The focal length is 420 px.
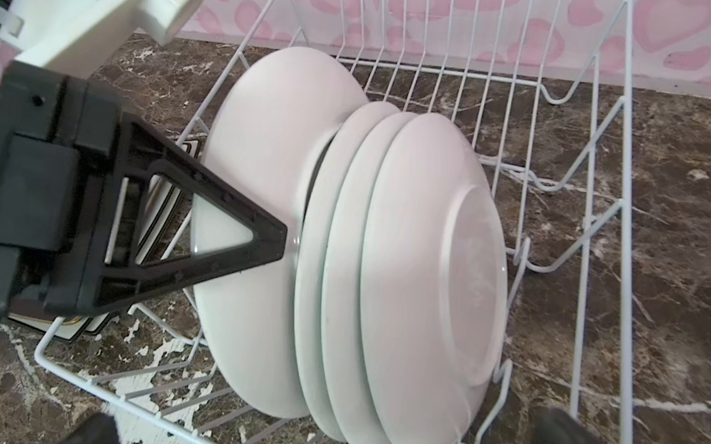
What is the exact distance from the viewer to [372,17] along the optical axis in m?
0.528

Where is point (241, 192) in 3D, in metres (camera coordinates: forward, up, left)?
(0.187, 0.013, 0.052)

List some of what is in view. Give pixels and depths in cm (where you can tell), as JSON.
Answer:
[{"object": "white wire dish rack", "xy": [621, 142]}, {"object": "larger plate", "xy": [270, 154], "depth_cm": 19.9}]

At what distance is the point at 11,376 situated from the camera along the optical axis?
374mm

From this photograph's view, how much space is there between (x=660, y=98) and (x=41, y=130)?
53.6 centimetres

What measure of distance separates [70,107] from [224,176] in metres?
0.076

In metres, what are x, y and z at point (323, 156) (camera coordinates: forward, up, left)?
(0.221, 0.033, 0.017)

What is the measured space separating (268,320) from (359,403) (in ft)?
0.198

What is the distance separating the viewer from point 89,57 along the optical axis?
0.146 metres

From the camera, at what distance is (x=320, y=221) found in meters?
0.206

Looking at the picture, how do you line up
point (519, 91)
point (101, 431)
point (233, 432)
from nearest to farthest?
point (101, 431), point (233, 432), point (519, 91)

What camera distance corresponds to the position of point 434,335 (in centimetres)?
22.3

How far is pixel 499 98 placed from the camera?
47.8cm

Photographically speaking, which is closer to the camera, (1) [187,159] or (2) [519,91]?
(1) [187,159]

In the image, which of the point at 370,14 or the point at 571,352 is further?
the point at 370,14

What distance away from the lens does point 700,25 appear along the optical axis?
17.16 inches

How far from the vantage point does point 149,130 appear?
141 millimetres

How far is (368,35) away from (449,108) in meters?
0.160
